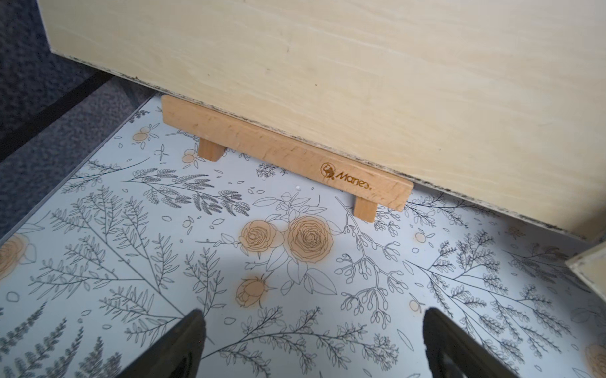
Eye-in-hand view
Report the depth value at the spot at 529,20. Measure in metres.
Somewhere near 0.108 m.
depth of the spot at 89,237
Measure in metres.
0.170 m.
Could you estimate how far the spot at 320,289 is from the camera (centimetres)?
Around 16.1 cm.
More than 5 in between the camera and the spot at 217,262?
Yes.
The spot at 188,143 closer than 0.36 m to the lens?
Yes.
